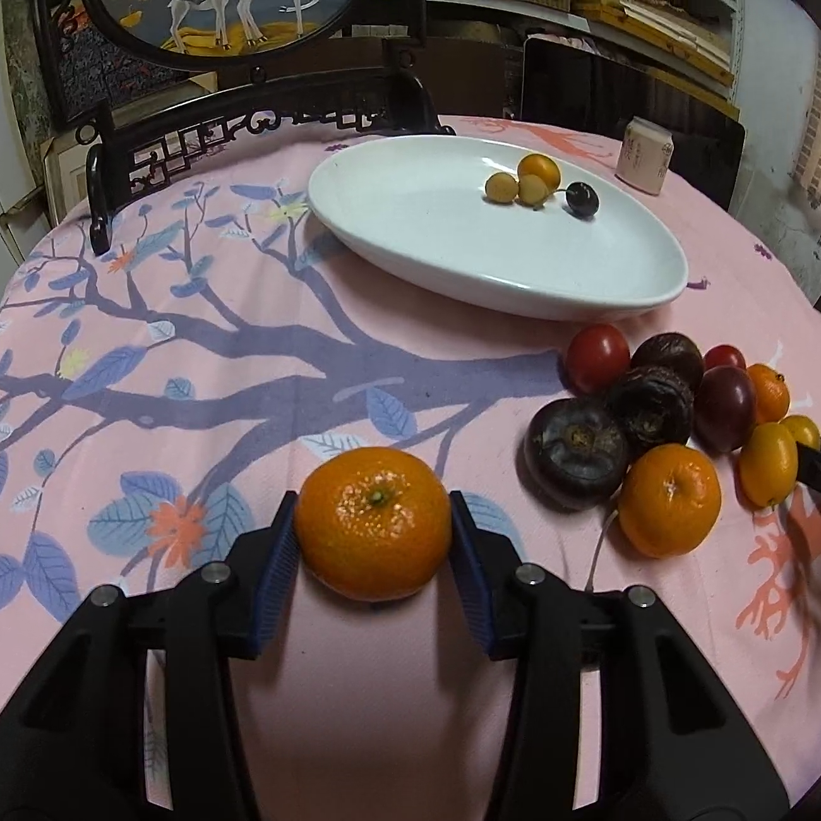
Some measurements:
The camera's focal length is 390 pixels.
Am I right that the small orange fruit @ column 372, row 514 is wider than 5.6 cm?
No
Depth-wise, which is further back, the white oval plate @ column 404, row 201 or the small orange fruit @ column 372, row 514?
The white oval plate
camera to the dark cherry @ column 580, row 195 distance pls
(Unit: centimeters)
24.0 cm
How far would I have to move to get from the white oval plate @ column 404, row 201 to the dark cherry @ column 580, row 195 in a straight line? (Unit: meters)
0.140 m
